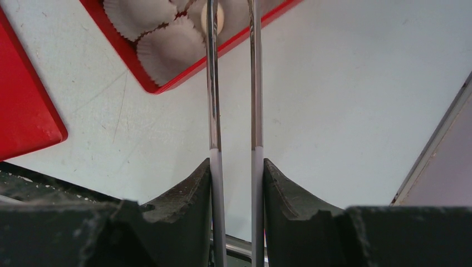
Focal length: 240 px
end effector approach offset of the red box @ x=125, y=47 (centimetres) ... 20
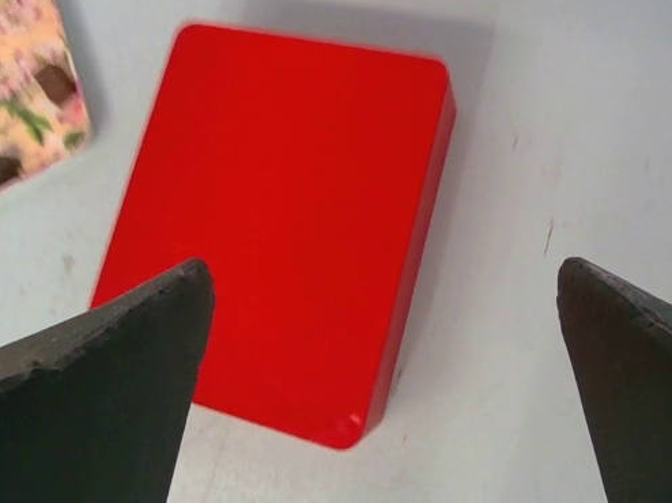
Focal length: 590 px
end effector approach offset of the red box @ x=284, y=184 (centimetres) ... 16
